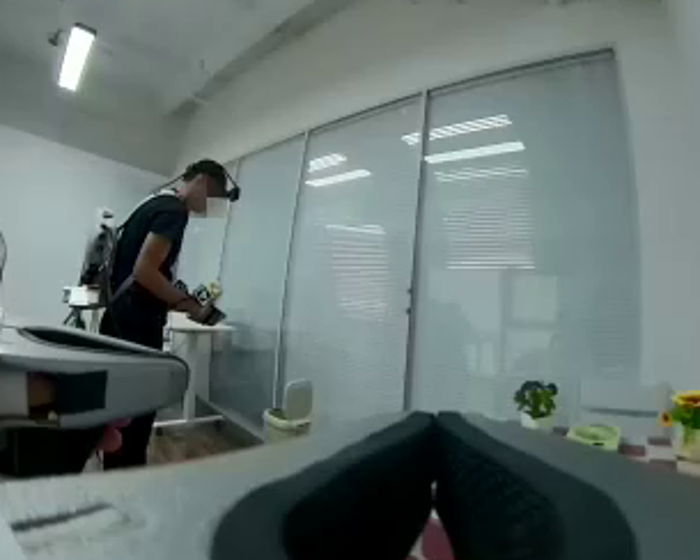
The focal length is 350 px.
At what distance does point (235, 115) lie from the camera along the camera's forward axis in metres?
3.631

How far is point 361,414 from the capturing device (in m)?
1.953

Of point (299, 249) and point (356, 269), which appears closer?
point (356, 269)

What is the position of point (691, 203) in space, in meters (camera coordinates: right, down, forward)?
(1.265, -0.270, 0.880)

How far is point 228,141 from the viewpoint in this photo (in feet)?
11.861

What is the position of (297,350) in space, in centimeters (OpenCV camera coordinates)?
(-36.0, 47.0, 238.6)

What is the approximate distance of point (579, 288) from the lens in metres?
1.209

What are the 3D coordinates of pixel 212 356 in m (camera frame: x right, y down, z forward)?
(-1.281, 0.710, 3.242)

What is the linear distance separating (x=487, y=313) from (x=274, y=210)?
75.28 inches

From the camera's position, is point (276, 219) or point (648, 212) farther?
point (276, 219)

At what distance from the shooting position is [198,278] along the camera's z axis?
3628 mm

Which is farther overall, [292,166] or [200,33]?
[200,33]

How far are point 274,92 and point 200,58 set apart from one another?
1.171m

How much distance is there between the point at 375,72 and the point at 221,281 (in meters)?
2.235

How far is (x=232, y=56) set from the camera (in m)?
3.162

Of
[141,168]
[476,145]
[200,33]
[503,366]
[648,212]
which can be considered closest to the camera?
[648,212]

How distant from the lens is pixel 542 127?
136.2 cm

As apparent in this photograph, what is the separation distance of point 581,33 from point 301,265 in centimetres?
220.0

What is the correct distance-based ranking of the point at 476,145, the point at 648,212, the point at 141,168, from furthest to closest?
the point at 141,168
the point at 476,145
the point at 648,212

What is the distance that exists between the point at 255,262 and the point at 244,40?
213.4cm

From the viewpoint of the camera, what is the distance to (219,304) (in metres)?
3.237

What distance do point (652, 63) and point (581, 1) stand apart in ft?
1.897

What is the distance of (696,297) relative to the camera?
86.0 cm
